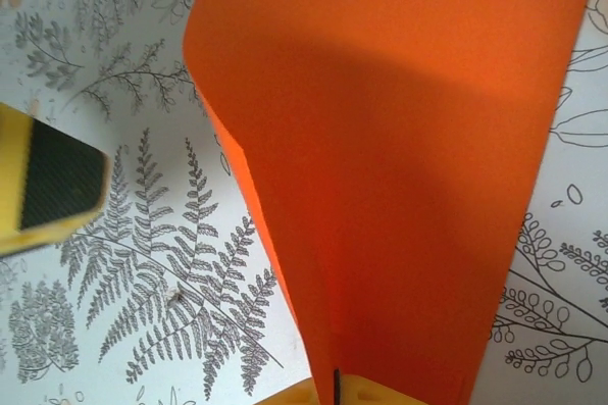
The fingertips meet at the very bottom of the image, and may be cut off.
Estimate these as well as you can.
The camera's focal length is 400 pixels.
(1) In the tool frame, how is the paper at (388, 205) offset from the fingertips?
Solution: right: 0.6 in, up: 1.4 in, forward: 1.2 in
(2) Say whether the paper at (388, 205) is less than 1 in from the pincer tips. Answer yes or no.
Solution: no
